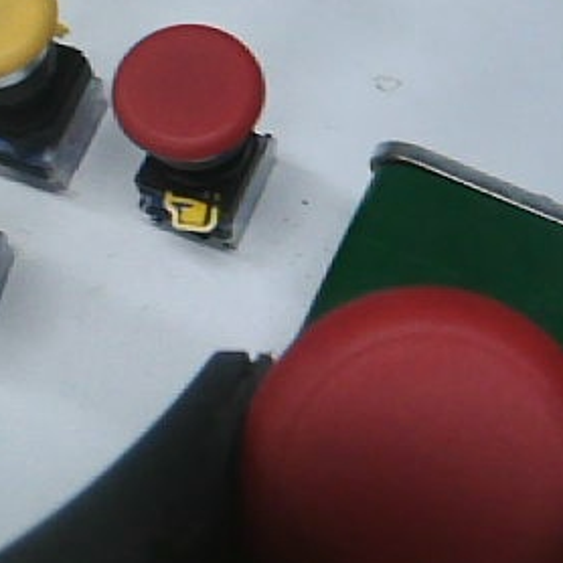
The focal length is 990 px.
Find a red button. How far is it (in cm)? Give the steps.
Location: (187, 84)
Opposite edges: (114, 93), (264, 93)
Apparent span = 264 - 114 = 150 px
Actual span: about 3.7 cm
Distance = focal length * actual span / apparent span = 990 * 3.7 / 150 = 24.4 cm
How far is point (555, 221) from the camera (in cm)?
25.1
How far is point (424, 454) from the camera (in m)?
0.097
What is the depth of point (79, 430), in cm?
28.9
